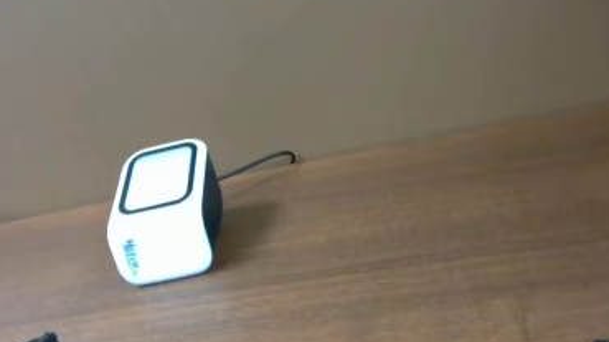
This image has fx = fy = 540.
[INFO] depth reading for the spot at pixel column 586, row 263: 36.4 centimetres.
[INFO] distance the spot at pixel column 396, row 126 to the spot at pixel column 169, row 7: 28.6 centimetres.
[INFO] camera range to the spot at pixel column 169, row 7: 58.5 centimetres.
